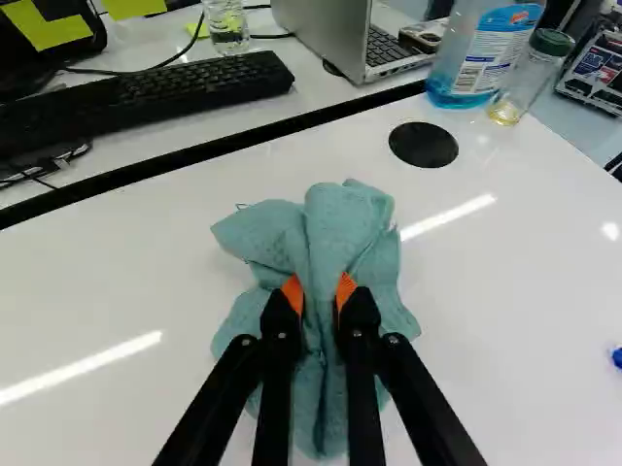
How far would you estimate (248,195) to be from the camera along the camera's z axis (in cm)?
26.9

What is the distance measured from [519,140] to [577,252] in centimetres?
17.4

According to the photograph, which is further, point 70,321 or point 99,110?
point 99,110

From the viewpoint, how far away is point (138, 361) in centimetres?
18.6

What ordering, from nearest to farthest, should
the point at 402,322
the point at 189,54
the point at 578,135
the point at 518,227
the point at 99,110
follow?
the point at 402,322 < the point at 518,227 < the point at 99,110 < the point at 189,54 < the point at 578,135

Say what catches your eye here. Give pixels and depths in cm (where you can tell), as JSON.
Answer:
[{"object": "laptop", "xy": [335, 35], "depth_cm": 34.2}, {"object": "spray bottle", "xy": [479, 59], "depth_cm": 28.5}, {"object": "glass jar", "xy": [534, 78]}, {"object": "towel", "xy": [335, 233]}, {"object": "keyboard", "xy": [145, 95], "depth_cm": 30.5}, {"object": "black hole cover", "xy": [424, 144], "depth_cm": 30.7}]

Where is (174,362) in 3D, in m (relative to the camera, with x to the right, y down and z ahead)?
(-0.118, 0.098, 0.186)

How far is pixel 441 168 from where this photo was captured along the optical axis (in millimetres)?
289

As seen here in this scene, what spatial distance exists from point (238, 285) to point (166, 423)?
111 mm

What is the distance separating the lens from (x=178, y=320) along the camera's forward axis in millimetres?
203

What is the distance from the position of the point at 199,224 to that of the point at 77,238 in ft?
0.43

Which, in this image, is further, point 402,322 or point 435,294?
point 435,294

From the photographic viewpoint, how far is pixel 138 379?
18.0 cm

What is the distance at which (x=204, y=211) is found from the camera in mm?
259

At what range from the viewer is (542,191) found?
0.894 feet

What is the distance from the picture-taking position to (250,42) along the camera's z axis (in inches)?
17.26

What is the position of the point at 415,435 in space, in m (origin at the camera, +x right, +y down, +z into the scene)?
(0.041, 0.083, 0.097)

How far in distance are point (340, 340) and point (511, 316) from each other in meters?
0.18
